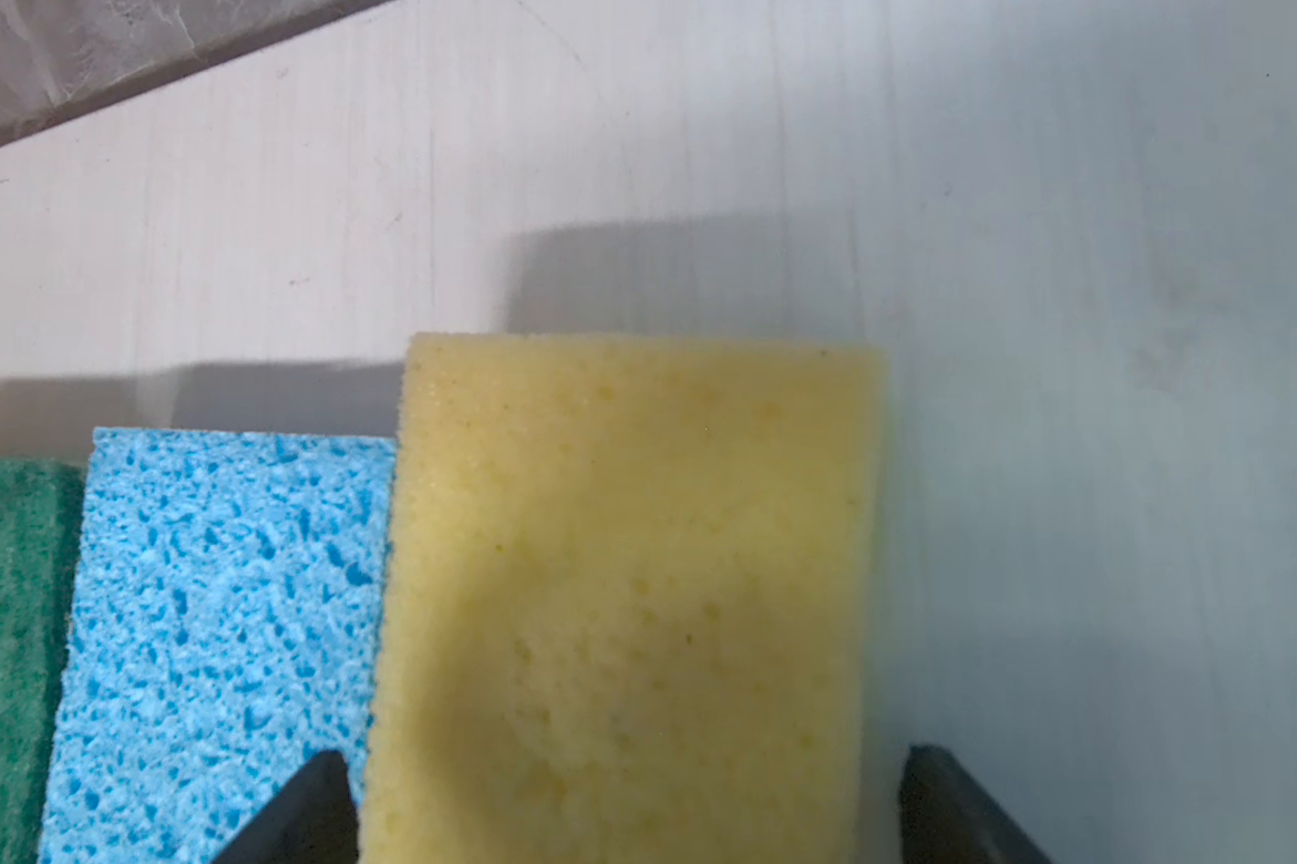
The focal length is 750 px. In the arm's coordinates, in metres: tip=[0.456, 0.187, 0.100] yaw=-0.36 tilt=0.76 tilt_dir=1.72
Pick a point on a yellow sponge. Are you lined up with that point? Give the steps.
Yellow sponge: pixel (610, 784)
Going straight down, the gripper lands at: (623, 781)
Offset right in the picture ~ -0.002 m
Offset up in the picture ~ 0.000 m
Picture right, in the arm's axes = (cos(yaw), sin(yaw)) = (cos(-0.36), sin(-0.36)) = (0.936, -0.352)
Picture up, in the arm's axes = (-sin(yaw), cos(yaw)) = (0.352, 0.936)
Move = offset right * picture right + offset up * picture up = -0.002 * (0.936, -0.352) + 0.000 * (0.352, 0.936) = (-0.002, 0.001) m
New position = tip + move = (0.456, 0.187) + (-0.002, 0.001) = (0.454, 0.188) m
Distance to move = sqrt((-0.002)**2 + 0.001**2) = 0.002 m
Lined up (within 0.02 m)? 0.002 < 0.02, so yes
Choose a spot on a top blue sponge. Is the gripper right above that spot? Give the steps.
Top blue sponge: pixel (219, 674)
Going straight down, the gripper lands at: (623, 781)
Offset right in the picture ~ -0.077 m
Offset up in the picture ~ 0.006 m
Picture right, in the arm's axes = (cos(yaw), sin(yaw)) = (cos(-0.36), sin(-0.36)) = (0.936, -0.352)
Picture up, in the arm's axes = (-sin(yaw), cos(yaw)) = (0.352, 0.936)
Move = offset right * picture right + offset up * picture up = -0.077 * (0.936, -0.352) + 0.006 * (0.352, 0.936) = (-0.070, 0.033) m
New position = tip + move = (0.456, 0.187) + (-0.070, 0.033) = (0.386, 0.220) m
Distance to move = sqrt((-0.070)**2 + 0.033**2) = 0.077 m
Lined up (within 0.02 m)? 0.077 >= 0.02, so no
